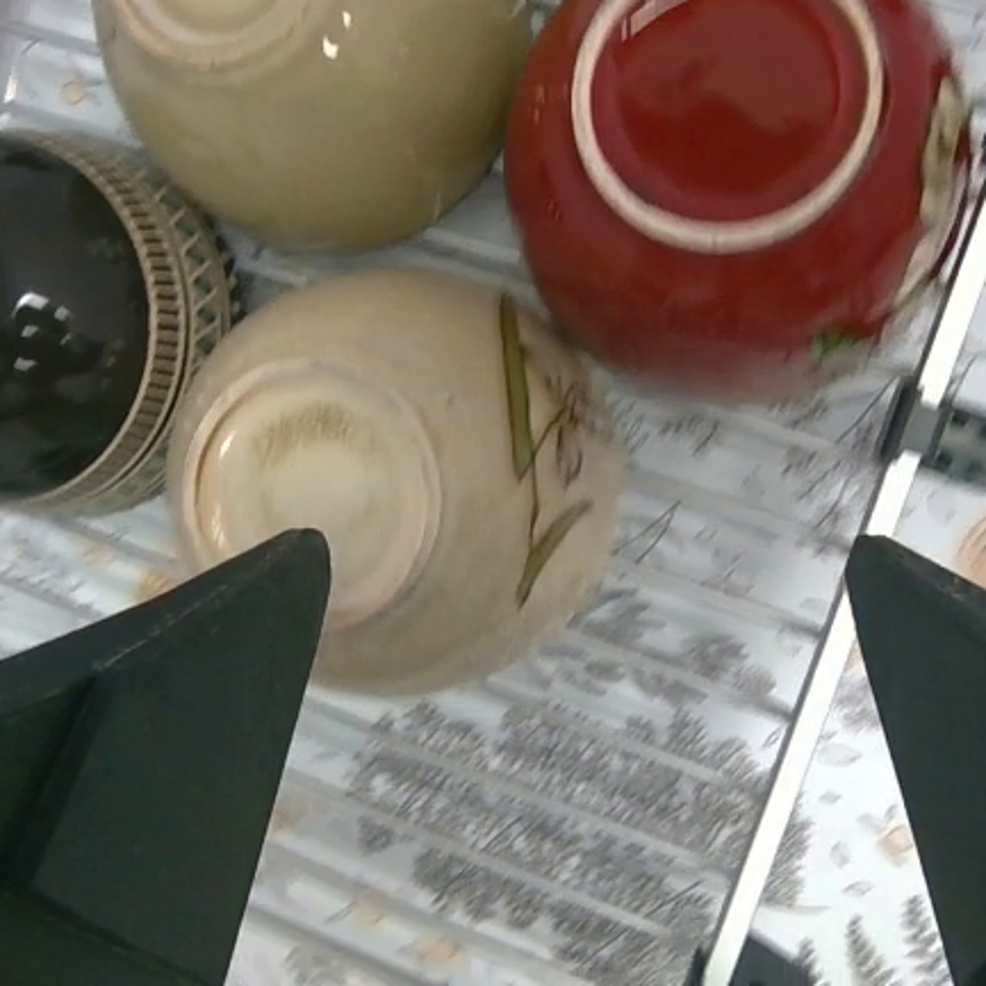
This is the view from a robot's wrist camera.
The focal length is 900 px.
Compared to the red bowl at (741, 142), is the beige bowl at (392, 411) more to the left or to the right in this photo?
left
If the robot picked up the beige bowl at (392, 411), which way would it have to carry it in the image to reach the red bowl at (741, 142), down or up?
up
